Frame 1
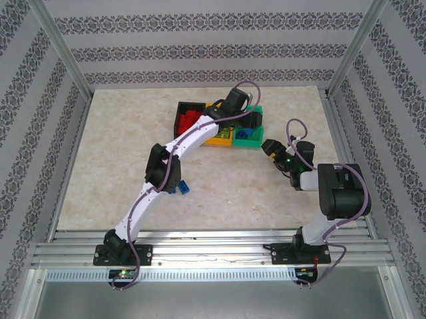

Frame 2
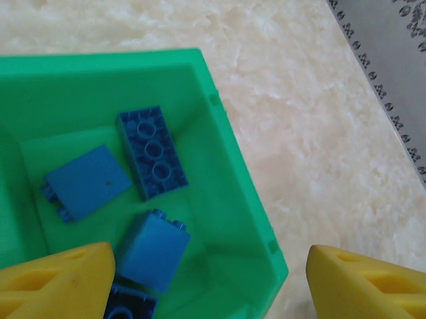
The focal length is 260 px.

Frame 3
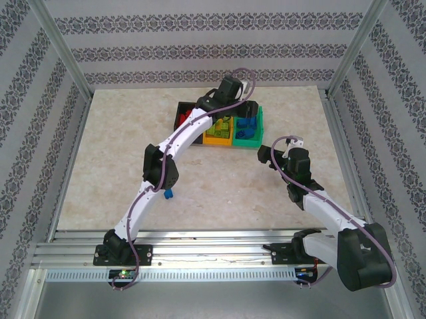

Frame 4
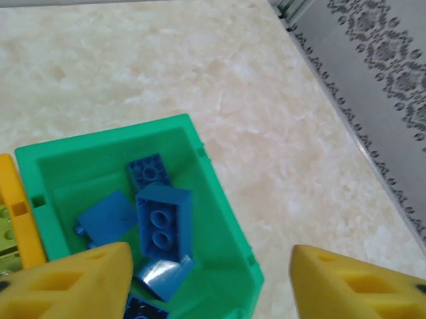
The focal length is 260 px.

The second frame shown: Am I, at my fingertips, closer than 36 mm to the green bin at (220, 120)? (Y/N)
N

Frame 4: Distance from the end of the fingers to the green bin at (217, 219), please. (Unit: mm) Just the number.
110

